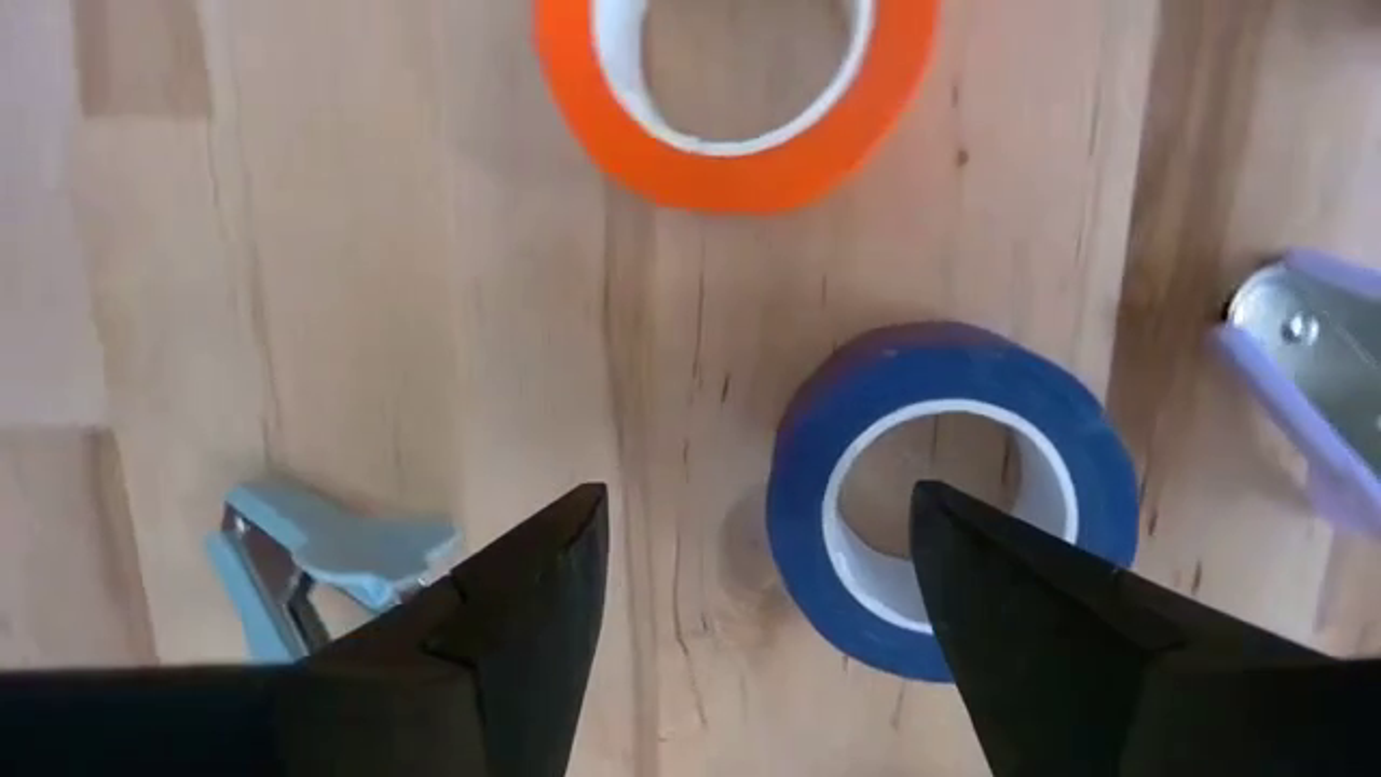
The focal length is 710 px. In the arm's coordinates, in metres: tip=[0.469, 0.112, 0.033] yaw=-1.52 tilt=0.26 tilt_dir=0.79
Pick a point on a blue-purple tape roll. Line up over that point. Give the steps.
Blue-purple tape roll: pixel (812, 480)
Going straight down, the gripper lands at: (776, 487)
Gap right in the image ≈ 0.006 m
Gap up in the image ≈ 0.001 m
Image right, in the arm's axes = (cos(yaw), sin(yaw)) = (cos(-1.52), sin(-1.52)) = (0.051, -0.999)
Image up, in the arm's axes = (-sin(yaw), cos(yaw)) = (0.999, 0.051)
Move = gap right * image right + gap up * image up = 0.006 * (0.051, -0.999) + 0.001 * (0.999, 0.051) = (0.001, -0.006) m
Goal = tip + move = (0.469, 0.112) + (0.001, -0.006) = (0.470, 0.106) m
Length of the move = sqrt(0.001^2 + (-0.006)^2) = 0.006 m
Already lined up (within 0.02 m)? 0.006 < 0.02, so yes
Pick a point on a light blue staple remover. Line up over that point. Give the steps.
Light blue staple remover: pixel (324, 566)
Going straight down, the gripper lands at: (776, 487)
Gap right in the image ≈ -0.088 m
Gap up in the image ≈ -0.022 m
Image right, in the arm's axes = (cos(yaw), sin(yaw)) = (cos(-1.52), sin(-1.52)) = (0.051, -0.999)
Image up, in the arm's axes = (-sin(yaw), cos(yaw)) = (0.999, 0.051)
Move = gap right * image right + gap up * image up = -0.088 * (0.051, -0.999) + (-0.022) * (0.999, 0.051) = (-0.026, 0.087) m
Goal = tip + move = (0.469, 0.112) + (-0.026, 0.087) = (0.443, 0.199) m
Length of the move = sqrt((-0.026)^2 + 0.087^2) = 0.091 m
Already lined up (within 0.02 m)? 0.091 >= 0.02, so no
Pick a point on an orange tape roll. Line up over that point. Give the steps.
Orange tape roll: pixel (734, 98)
Going straight down, the gripper lands at: (776, 487)
Gap right in the image ≈ -0.012 m
Gap up in the image ≈ 0.068 m
Image right, in the arm's axes = (cos(yaw), sin(yaw)) = (cos(-1.52), sin(-1.52)) = (0.051, -0.999)
Image up, in the arm's axes = (-sin(yaw), cos(yaw)) = (0.999, 0.051)
Move = gap right * image right + gap up * image up = -0.012 * (0.051, -0.999) + 0.068 * (0.999, 0.051) = (0.067, 0.015) m
Goal = tip + move = (0.469, 0.112) + (0.067, 0.015) = (0.536, 0.127) m
Length of the move = sqrt(0.067^2 + 0.015^2) = 0.069 m
Already lined up (within 0.02 m)? 0.069 >= 0.02, so no
